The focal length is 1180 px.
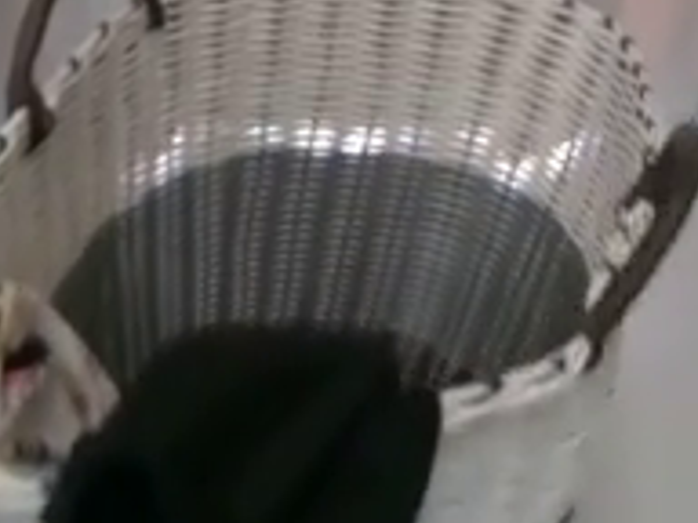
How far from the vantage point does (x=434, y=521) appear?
488mm

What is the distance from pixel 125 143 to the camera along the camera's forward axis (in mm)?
695

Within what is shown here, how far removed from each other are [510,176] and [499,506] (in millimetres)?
371

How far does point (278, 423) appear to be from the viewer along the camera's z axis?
1.383 feet

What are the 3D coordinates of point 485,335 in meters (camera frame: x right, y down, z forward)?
(0.099, 0.054, 0.887)

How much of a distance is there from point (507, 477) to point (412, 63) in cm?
38.3

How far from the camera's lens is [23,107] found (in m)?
0.572

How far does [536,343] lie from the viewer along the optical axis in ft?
2.721

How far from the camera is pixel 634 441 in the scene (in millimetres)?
1068

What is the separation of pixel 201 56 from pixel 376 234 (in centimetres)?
22.0

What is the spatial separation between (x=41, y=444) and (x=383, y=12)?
0.426m

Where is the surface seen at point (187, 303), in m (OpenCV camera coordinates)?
(-0.117, 0.029, 0.842)

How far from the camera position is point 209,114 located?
30.04 inches

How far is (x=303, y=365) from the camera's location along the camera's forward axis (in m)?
0.433

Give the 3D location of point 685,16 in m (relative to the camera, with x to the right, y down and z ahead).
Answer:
(0.375, -0.277, 1.316)

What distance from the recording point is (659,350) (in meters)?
1.163

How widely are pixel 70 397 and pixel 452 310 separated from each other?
1.536 feet

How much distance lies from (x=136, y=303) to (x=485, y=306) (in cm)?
25.9
